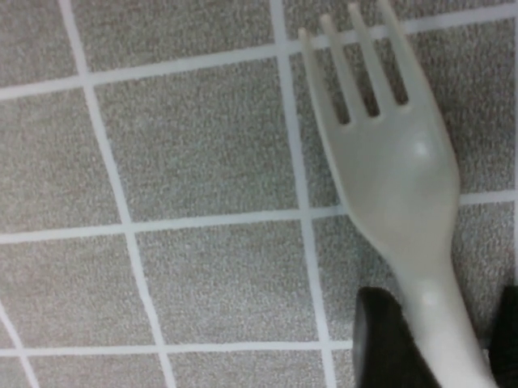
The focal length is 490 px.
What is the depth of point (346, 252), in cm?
12.9
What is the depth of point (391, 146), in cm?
10.8
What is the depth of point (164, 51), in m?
0.119
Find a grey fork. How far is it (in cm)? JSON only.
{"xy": [396, 162], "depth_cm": 10.8}
